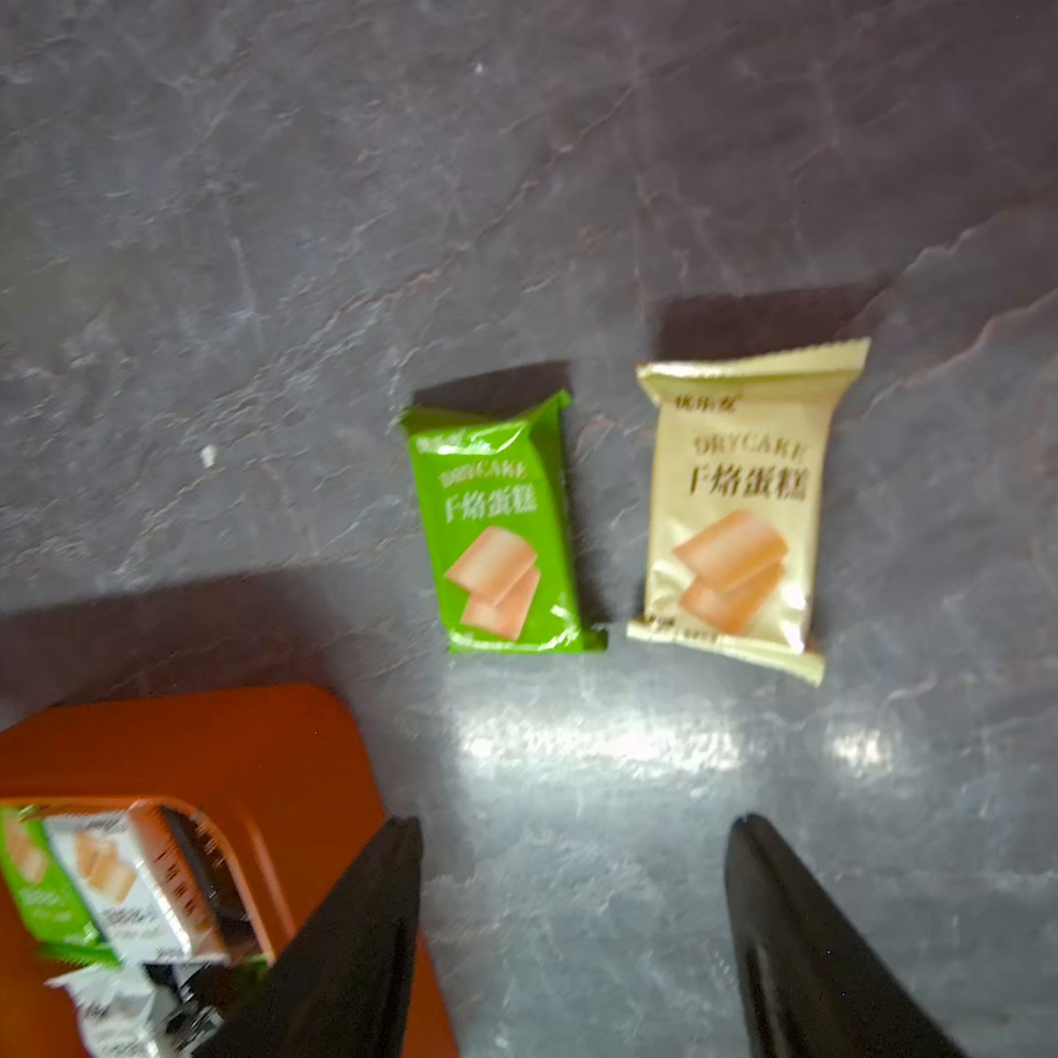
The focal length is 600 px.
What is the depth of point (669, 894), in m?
0.21
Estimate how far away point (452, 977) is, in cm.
24.5
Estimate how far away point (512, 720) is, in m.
0.21
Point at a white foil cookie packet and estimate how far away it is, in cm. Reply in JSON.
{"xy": [121, 857], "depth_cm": 22.8}
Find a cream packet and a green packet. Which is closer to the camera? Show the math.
Cream packet: pixel (744, 413), depth ≈ 14.8 cm
Green packet: pixel (485, 468), depth ≈ 17.1 cm
Comparison: 14.8 < 17.1
Answer: cream packet
